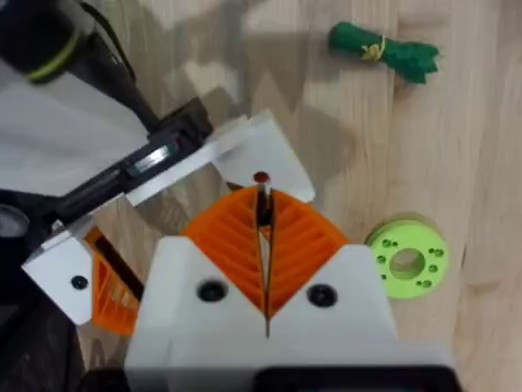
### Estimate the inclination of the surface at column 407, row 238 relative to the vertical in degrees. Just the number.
87

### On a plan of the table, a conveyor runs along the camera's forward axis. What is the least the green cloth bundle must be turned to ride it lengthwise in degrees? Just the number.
75

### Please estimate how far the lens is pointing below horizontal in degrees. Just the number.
70

